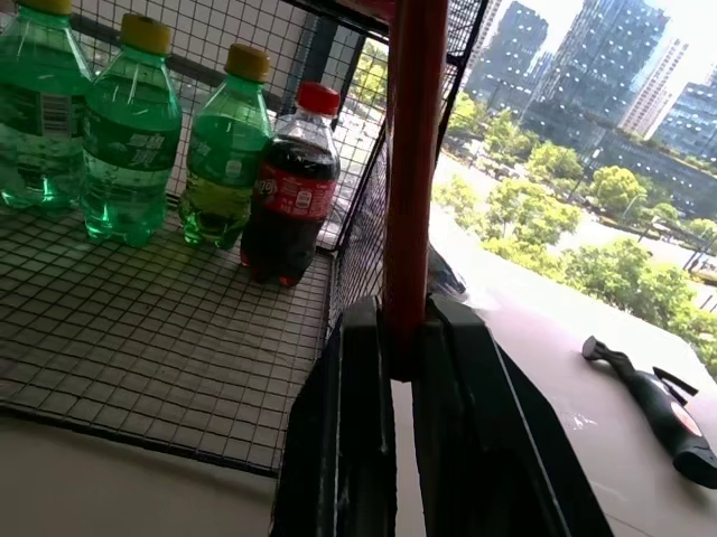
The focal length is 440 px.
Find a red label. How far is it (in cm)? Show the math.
Location: (295, 196)
Opposite edges: (256, 184), (329, 203)
Size in pixels = √((329 - 256)² + (203 - 184)²) = 75 px
Actual size ≈ 5.7 cm
Distance from the camera = focal length × actual size / size in pixels = 440 × 5.7 / 75 = 33.4 cm
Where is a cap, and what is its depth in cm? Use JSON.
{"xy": [142, 33], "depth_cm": 26.5}
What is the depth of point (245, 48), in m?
0.309
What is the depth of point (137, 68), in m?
0.276
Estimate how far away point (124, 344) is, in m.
0.255
